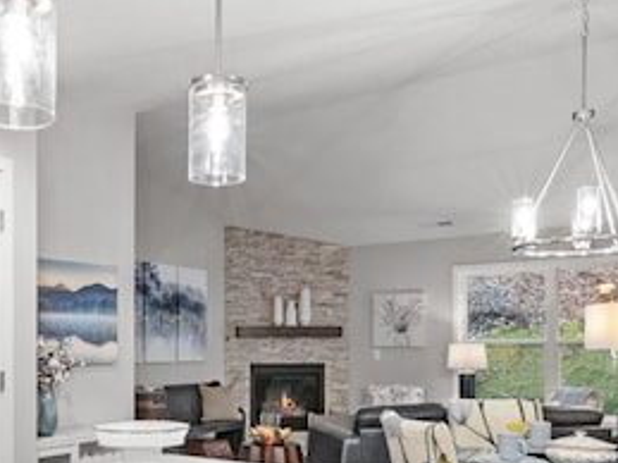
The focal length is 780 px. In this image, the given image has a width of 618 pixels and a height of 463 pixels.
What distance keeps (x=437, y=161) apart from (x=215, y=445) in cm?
284

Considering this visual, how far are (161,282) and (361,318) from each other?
2.95 m

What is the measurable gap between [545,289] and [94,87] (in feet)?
18.4

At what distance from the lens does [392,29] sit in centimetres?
355

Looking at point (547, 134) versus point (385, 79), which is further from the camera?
point (547, 134)

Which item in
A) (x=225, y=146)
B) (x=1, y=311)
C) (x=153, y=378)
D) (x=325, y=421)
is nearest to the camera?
(x=225, y=146)

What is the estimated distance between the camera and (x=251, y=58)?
12.2 feet

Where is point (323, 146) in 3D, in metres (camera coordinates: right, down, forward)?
(0.08, -0.65, 6.39)

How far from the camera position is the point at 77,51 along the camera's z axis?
3.37 metres

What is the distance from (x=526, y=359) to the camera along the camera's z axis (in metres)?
8.14

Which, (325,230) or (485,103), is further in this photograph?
(325,230)

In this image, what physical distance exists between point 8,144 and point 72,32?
67 centimetres

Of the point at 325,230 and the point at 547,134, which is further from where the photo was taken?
the point at 325,230

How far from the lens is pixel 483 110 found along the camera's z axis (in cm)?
575

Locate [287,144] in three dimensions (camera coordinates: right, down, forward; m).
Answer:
(-0.20, -0.66, 6.31)

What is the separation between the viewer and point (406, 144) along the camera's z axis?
631 centimetres

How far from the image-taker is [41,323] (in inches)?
148

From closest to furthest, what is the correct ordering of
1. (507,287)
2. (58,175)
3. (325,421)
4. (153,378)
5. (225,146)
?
(225,146) < (58,175) < (325,421) < (153,378) < (507,287)

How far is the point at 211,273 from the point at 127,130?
3338 millimetres

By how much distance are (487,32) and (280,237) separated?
16.0 ft

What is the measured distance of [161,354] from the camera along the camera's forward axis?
6.65m

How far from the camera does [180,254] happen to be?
7165 mm

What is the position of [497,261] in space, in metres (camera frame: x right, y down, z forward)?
(1.86, 0.34, 8.33)
